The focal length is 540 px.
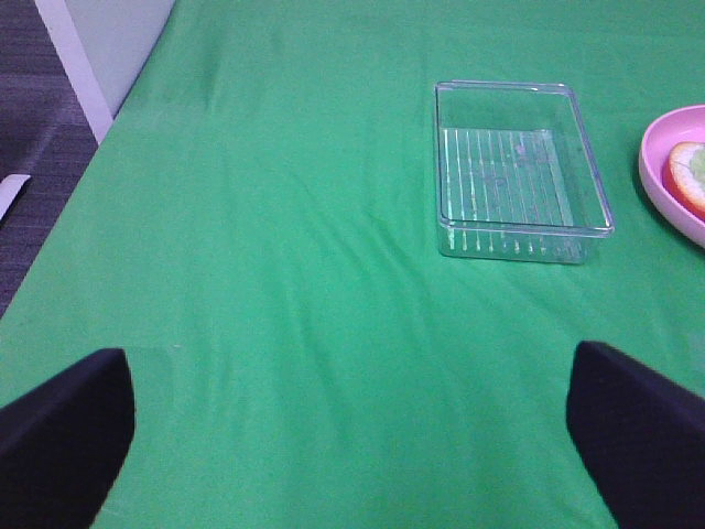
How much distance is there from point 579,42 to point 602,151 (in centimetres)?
20.4

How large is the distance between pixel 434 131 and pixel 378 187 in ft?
0.24

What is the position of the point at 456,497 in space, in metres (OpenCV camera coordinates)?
(0.066, 0.159, 0.338)

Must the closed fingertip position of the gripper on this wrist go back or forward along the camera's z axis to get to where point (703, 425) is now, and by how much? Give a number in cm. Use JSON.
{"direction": "back", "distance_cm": 3.6}

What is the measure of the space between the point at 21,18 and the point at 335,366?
7.403ft

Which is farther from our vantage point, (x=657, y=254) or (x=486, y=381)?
(x=657, y=254)

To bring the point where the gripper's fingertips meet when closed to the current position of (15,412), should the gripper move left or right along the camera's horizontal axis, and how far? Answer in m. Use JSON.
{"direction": "left", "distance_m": 0.054}

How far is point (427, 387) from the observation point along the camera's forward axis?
0.38 m

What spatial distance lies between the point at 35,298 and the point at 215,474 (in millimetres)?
208

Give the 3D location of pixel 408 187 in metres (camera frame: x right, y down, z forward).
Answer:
(0.054, -0.050, 0.511)

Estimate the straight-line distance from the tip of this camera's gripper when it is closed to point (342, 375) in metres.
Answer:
0.28

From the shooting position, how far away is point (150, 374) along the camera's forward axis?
15.30 inches

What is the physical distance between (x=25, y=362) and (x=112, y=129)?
26.3 cm

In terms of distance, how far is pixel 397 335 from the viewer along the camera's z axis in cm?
40.9

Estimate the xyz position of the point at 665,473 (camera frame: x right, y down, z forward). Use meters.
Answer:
(0.051, 0.038, 0.089)

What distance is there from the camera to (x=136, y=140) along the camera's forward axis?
1.811 feet

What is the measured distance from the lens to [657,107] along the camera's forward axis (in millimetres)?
593

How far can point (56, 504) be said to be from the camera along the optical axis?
9.2cm

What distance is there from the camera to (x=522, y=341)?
0.41 meters

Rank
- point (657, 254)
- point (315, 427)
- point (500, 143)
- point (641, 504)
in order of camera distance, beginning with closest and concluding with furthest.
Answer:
1. point (641, 504)
2. point (315, 427)
3. point (657, 254)
4. point (500, 143)

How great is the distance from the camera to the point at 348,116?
22.90 inches

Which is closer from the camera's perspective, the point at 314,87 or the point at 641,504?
the point at 641,504

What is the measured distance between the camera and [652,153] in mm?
524

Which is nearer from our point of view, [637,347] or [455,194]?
[637,347]

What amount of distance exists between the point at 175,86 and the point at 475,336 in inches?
16.93

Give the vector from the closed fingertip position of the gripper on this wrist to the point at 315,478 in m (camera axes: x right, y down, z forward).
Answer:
(-0.022, 0.118, 0.223)

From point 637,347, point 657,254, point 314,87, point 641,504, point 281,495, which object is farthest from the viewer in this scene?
point 314,87
